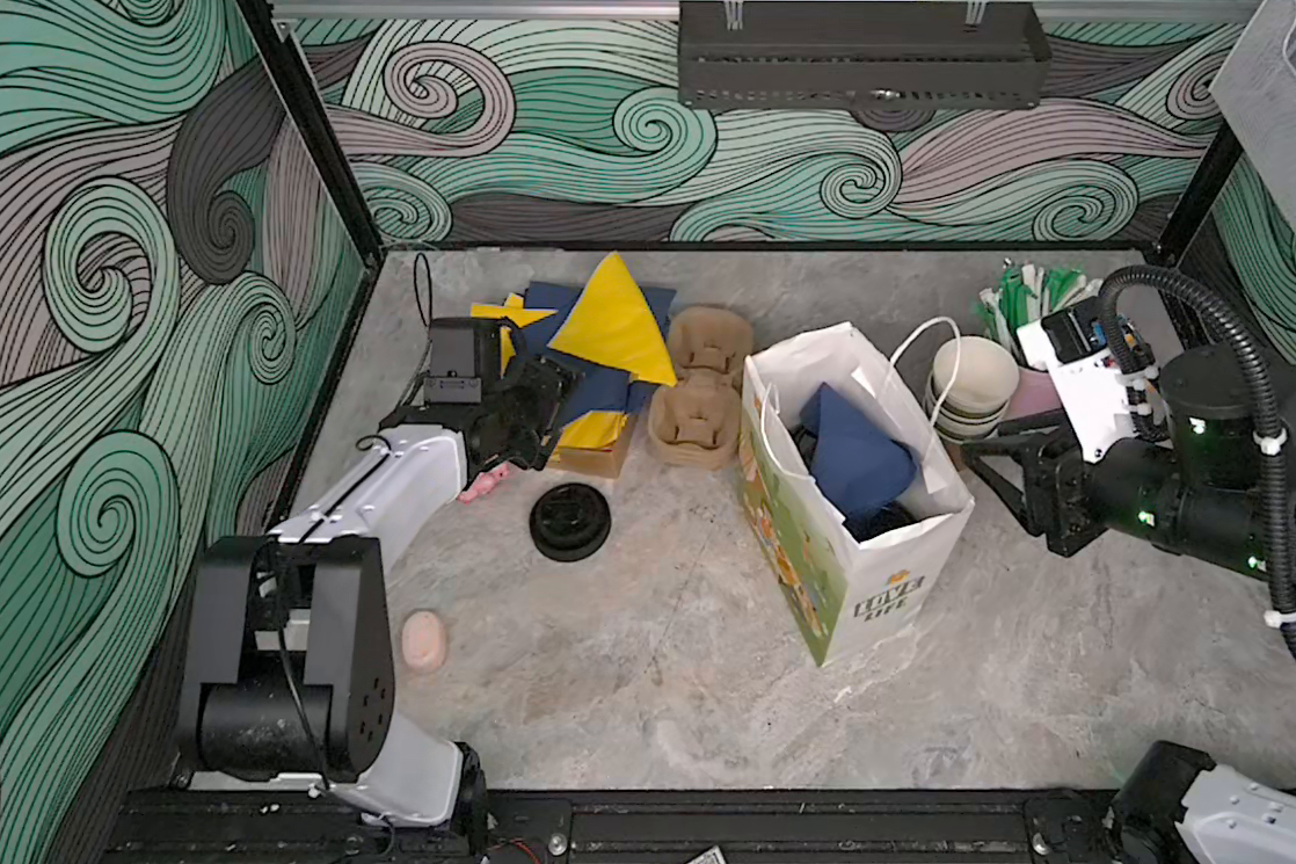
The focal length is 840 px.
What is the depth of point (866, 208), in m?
1.234
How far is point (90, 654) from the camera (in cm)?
73.8
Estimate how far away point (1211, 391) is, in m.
0.411
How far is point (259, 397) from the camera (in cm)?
99.6
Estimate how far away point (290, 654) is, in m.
0.470
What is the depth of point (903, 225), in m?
1.250
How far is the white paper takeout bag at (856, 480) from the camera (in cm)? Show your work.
Opposite edges: (844, 321), (868, 640)
Real size ~ 29.7 cm
Size in pixels = sqrt((868 - 844)**2 + (640 - 321)**2) = 320 px
Depth = focal length * real size / size in pixels = 840 * 29.7 / 320 = 78.0 cm
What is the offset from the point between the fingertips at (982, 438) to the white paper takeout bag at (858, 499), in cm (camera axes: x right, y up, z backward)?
-6.6, -7.7, -15.5
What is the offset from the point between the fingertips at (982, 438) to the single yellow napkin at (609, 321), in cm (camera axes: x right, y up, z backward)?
-33.5, 8.1, -45.4
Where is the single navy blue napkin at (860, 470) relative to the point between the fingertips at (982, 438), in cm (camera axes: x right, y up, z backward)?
-6.2, -5.3, -16.9
